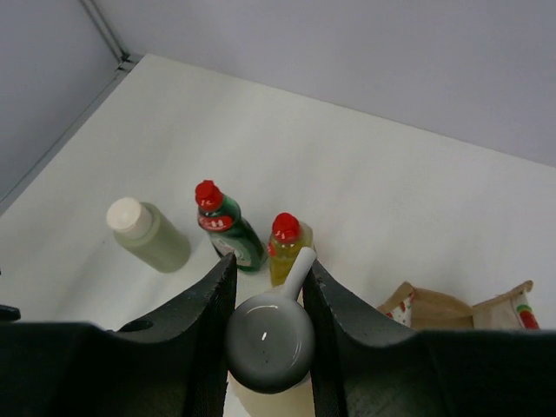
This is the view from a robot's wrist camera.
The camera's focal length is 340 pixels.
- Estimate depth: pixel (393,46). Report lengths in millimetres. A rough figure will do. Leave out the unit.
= 515
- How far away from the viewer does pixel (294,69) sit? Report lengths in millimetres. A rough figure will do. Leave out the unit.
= 647
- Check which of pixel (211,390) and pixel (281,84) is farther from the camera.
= pixel (281,84)
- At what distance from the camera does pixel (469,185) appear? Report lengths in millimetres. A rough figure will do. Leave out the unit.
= 570
